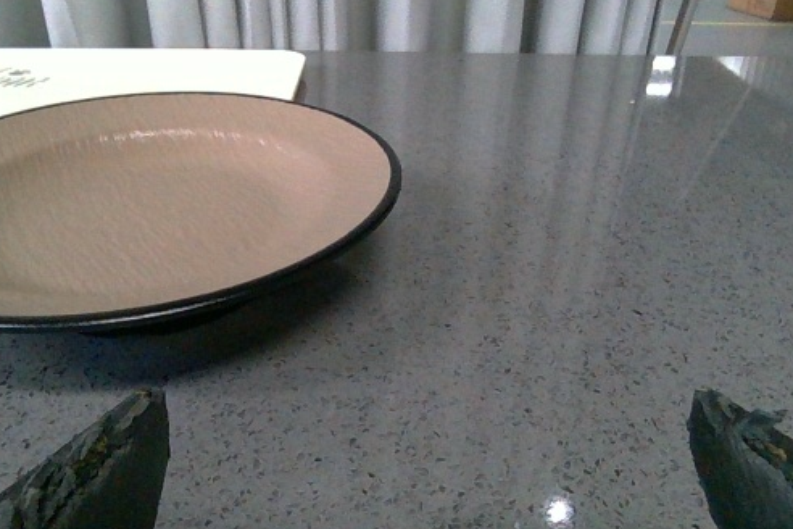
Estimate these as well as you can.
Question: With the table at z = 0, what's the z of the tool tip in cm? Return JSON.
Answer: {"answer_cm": 8}

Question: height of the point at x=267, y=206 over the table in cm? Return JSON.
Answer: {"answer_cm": 2}

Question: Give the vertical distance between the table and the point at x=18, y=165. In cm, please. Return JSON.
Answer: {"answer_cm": 3}

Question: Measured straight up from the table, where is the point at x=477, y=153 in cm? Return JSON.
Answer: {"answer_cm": 0}

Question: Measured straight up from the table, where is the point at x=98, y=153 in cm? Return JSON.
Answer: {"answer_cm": 3}

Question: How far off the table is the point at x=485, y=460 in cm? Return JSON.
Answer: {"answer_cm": 0}

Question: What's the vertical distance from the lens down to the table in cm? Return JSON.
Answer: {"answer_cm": 15}

